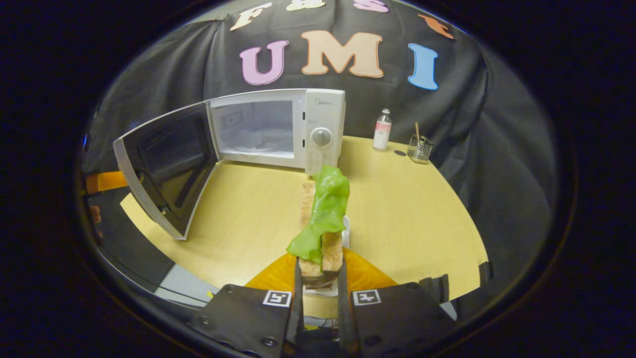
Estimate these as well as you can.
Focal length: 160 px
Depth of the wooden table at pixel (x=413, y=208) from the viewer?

approximately 13.8 inches

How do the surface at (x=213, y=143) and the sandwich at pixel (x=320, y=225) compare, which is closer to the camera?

the sandwich at pixel (x=320, y=225)

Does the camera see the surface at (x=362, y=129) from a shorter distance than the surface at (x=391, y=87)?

no

